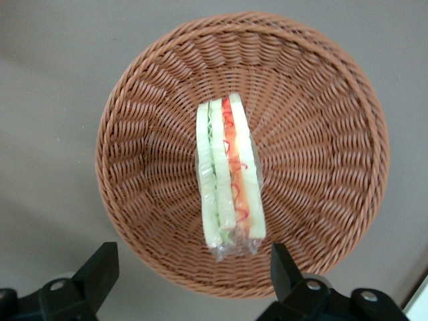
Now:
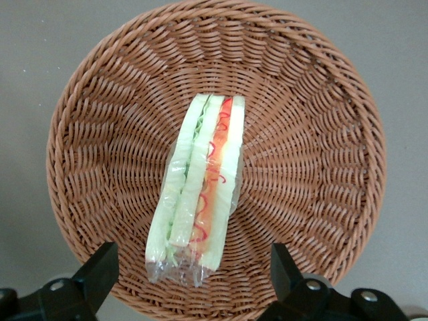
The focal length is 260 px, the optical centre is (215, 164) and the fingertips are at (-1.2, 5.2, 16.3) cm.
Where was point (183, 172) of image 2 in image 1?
[212, 172]
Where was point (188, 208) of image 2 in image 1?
[226, 198]
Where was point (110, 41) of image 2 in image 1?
[131, 70]
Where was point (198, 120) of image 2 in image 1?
[208, 127]
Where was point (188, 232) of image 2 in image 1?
[232, 215]
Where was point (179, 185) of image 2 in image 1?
[212, 183]
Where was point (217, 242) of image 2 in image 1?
[257, 216]
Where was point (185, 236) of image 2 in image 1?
[231, 219]
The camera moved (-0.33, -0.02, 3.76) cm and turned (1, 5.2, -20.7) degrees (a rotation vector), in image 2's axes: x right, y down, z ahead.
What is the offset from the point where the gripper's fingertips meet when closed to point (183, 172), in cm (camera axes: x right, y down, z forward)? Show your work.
In image 1: (212, 172)
Lens distortion: small
With the camera's turn undone = (212, 172) rotated by (-1, -5.2, 20.7) degrees = (185, 171)
Disparity in x = 185 - 183 = 2 px, too small to triangulate
Estimated depth ≈ 18.3 cm
Right of the camera = (x - centre x) × depth / focal length = (183 - 215) × 18.3 / 260 = -2.3 cm
Down from the camera = (y - centre y) × depth / focal length = (172 - 164) × 18.3 / 260 = 0.6 cm
Offset = (right, down, depth) - fingertips = (-2.3, 0.6, 18.3) - (-1.2, 5.2, 16.3) = (-1.1, -4.6, 2.0) cm
Would closing now pinch that exact spot? no
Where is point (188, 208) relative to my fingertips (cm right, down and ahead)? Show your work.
In image 1: (226, 198)
Lens distortion: small
With the camera's turn undone = (226, 198) rotated by (-1, -5.2, 20.7) degrees = (189, 200)
Disparity in y = 200 - 208 = -8 px, too small to triangulate
Estimated depth ≈ 16.7 cm
Right of the camera = (x - centre x) × depth / focal length = (188 - 215) × 16.7 / 260 = -1.7 cm
Down from the camera = (y - centre y) × depth / focal length = (208 - 164) × 16.7 / 260 = 2.8 cm
Offset = (right, down, depth) - fingertips = (-1.7, 2.8, 16.7) - (-1.2, 5.2, 16.3) = (-0.5, -2.4, 0.4) cm
Would closing now pinch that exact spot? no
